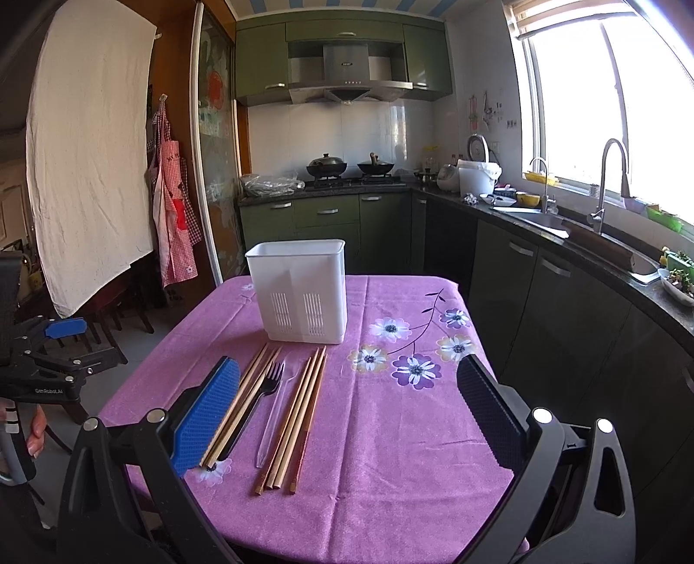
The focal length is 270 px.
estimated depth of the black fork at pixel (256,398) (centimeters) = 32.4
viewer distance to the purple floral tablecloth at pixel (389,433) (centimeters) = 27.1
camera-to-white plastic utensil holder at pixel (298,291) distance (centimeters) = 38.6
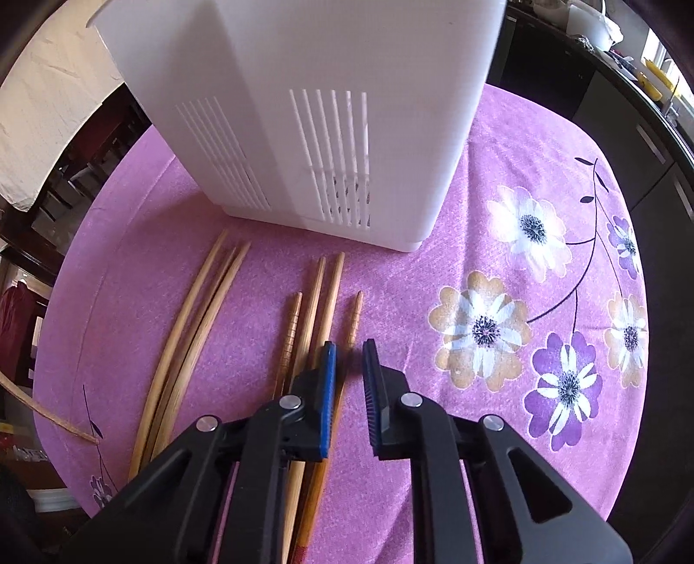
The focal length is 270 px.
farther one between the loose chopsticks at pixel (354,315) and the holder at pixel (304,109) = loose chopsticks
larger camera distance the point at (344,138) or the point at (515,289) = point at (515,289)
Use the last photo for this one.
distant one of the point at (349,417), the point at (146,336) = point at (146,336)
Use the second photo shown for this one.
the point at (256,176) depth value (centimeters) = 11.1
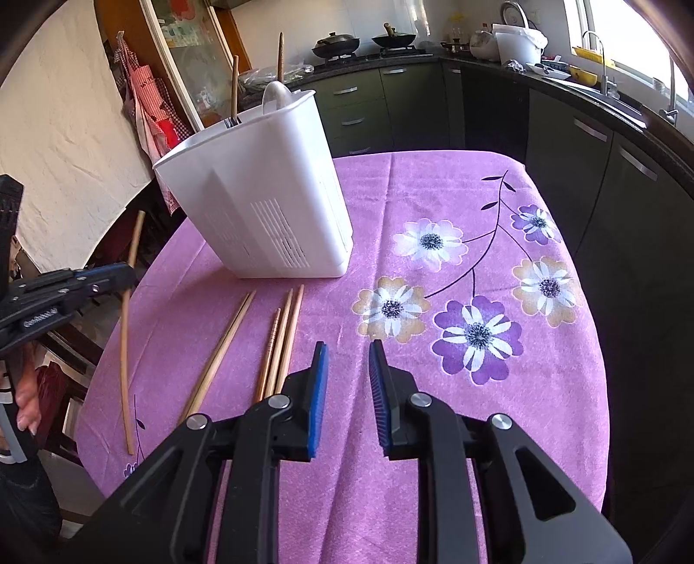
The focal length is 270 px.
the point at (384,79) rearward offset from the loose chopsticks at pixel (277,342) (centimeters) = 102.7
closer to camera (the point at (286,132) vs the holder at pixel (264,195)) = point at (286,132)
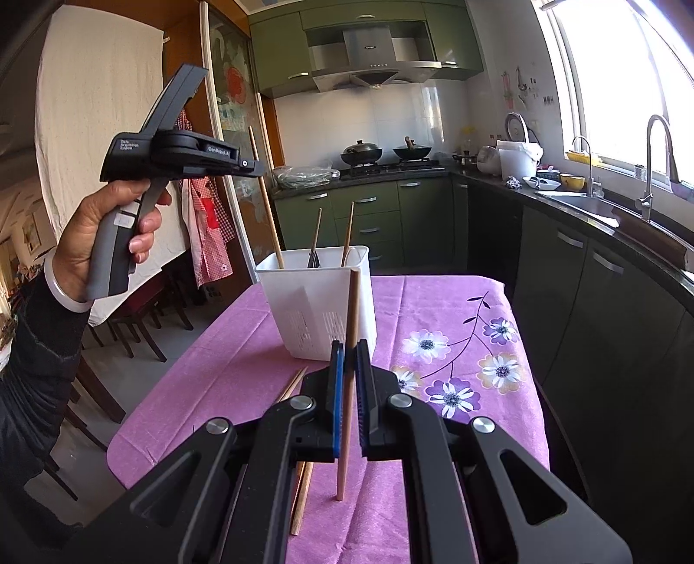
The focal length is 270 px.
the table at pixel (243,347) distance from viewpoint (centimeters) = 45.0
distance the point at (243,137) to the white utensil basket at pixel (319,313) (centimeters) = 155.0
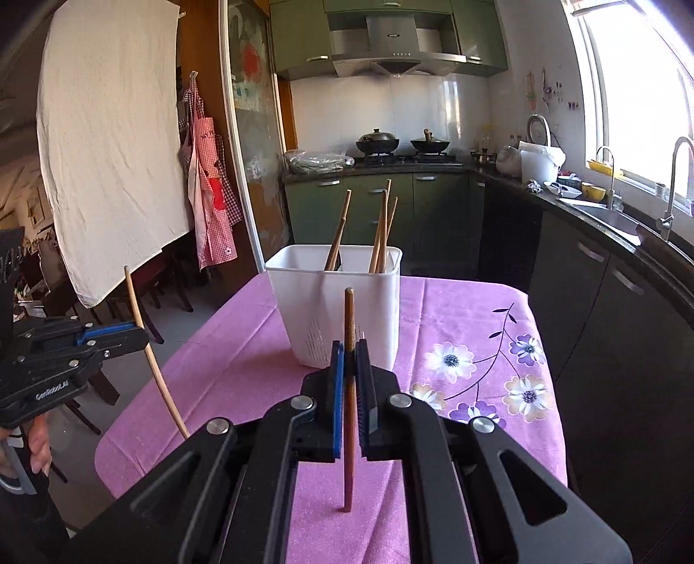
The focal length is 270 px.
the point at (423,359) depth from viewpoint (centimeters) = 34.7
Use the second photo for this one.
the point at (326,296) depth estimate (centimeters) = 13.8
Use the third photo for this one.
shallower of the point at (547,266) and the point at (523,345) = point at (523,345)
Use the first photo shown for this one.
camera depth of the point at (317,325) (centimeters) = 41.3
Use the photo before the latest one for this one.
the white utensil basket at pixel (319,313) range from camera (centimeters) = 33.8
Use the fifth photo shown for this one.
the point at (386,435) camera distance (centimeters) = 6.9
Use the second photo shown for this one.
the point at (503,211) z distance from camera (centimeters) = 15.2
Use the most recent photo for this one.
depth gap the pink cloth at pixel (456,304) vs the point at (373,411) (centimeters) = 36.5
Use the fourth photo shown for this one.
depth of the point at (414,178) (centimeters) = 169.4
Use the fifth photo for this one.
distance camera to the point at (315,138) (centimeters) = 199.6
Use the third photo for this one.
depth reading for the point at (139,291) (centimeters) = 34.0
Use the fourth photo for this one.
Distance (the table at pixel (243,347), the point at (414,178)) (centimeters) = 164.9
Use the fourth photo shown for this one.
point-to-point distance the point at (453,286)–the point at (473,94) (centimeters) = 221.5
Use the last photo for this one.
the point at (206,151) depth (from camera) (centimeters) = 105.7
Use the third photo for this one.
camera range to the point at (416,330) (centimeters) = 19.6
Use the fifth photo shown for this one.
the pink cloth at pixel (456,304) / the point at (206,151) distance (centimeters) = 126.8
